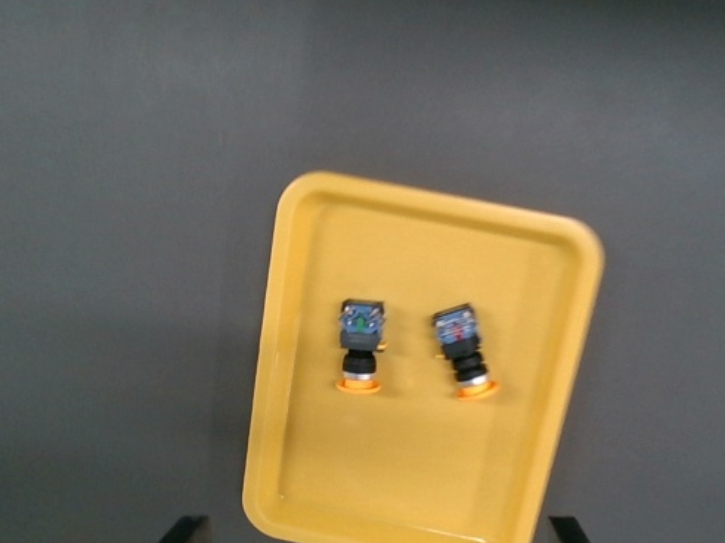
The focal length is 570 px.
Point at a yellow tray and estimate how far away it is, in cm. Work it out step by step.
Pixel: (409, 474)
Edge pixels: (259, 348), (565, 407)
Apparent size = sqrt((565 - 259)^2 + (407 - 348)^2) = 312 px
Physical size: about 26.8 cm
Distance = focal length * physical size / apparent size = 570 * 26.8 / 312 = 49.0 cm
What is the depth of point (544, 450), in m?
0.50
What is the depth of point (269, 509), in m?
0.54
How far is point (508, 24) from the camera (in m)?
0.45
